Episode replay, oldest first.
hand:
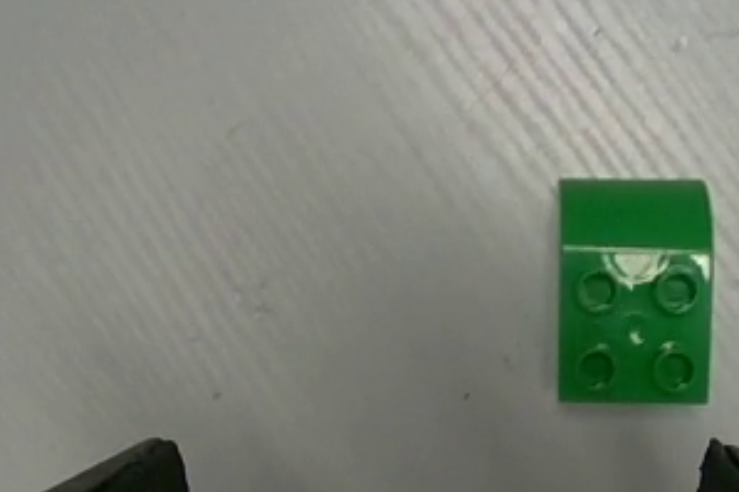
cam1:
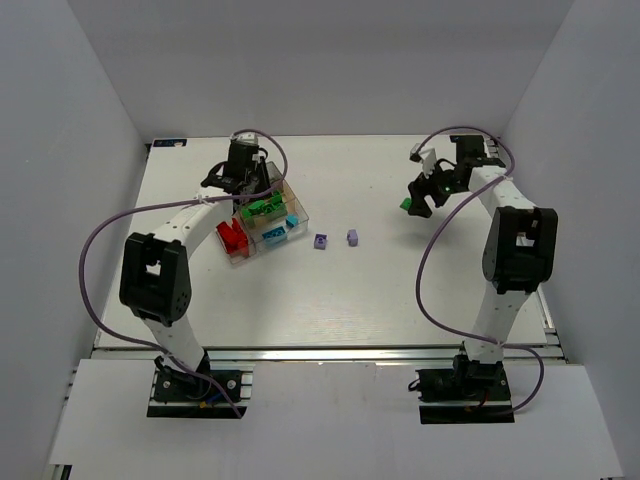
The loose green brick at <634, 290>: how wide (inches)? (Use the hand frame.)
Around 1.2 inches, I'd say.
